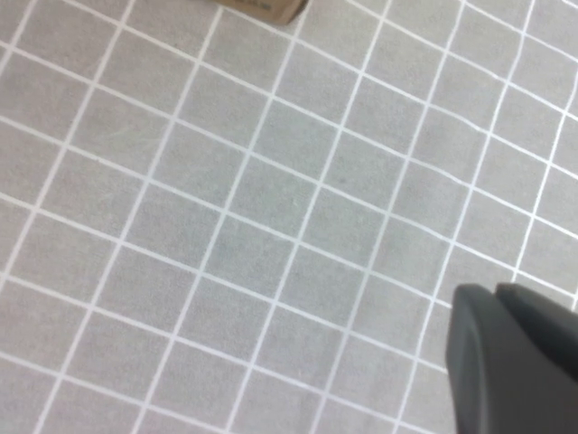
Tell me the distance from the viewpoint to the spot at (54, 300).
roughly 303 mm
Tell me the distance from the viewpoint to the spot at (446, 104).
roughly 369 mm
Tell me the distance from the viewpoint to the spot at (127, 167).
roughly 318 mm
Tell me the distance from the viewpoint to the spot at (203, 247).
roughly 323 mm
Tell me the distance from the viewpoint to the spot at (79, 24).
roughly 320 mm
Tell me the distance from the viewpoint to the spot at (369, 362).
roughly 338 mm
Checking: how far is the spot at (116, 110) from my camera right now?
roughly 320 mm
